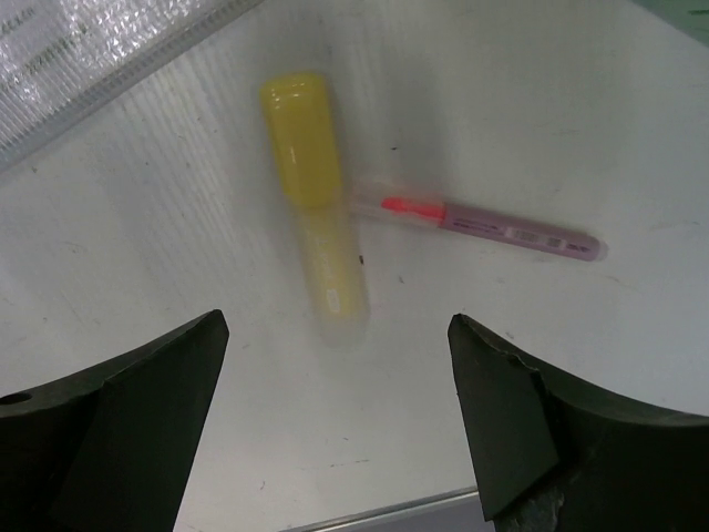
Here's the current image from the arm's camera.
The gripper's remaining advance to be level with the yellow marker near 296,105 is 5.5 centimetres.
The TCP must translate sideways to align with the yellow marker near 296,105, by 1.4 centimetres to the left.
The fingertips would come level with the pink marker near 374,200 after a forward move of 5.5 centimetres.
The lateral offset of the pink marker near 374,200 from the gripper fingertips is 1.4 centimetres to the right.
